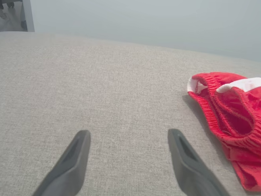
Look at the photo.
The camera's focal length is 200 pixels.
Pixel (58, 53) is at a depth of 34.4 cm.
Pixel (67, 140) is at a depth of 19.2 cm.
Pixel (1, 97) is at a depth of 23.2 cm.
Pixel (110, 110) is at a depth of 23.3 cm.
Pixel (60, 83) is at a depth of 26.7 cm.
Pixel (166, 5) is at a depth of 66.4 cm.
